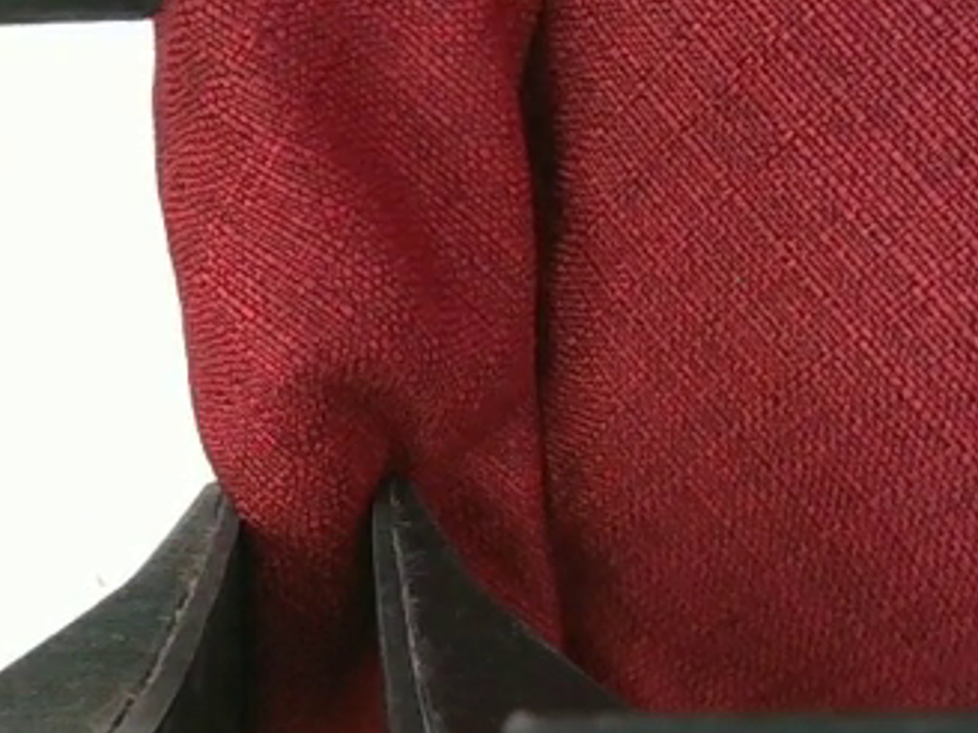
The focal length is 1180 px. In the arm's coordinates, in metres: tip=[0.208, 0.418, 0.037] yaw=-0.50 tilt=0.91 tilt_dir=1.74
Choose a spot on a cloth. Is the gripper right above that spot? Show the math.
Cloth: pixel (734, 67)
Going straight down, the gripper lands at: (412, 470)
Error right in the image ≈ 0.044 m
Error up in the image ≈ 0.054 m
Image right, in the arm's axes = (cos(yaw), sin(yaw)) = (cos(-0.50), sin(-0.50)) = (0.878, -0.479)
Image up, in the arm's axes = (-sin(yaw), cos(yaw)) = (0.479, 0.878)
Move = error right * image right + error up * image up = 0.044 * (0.878, -0.479) + 0.054 * (0.479, 0.878) = (0.064, 0.026) m
Target = tip + move = (0.208, 0.418) + (0.064, 0.026) = (0.272, 0.444) m
Distance to move = sqrt(0.064^2 + 0.026^2) = 0.069 m
Lined up (within 0.02 m)? 0.069 >= 0.02, so no
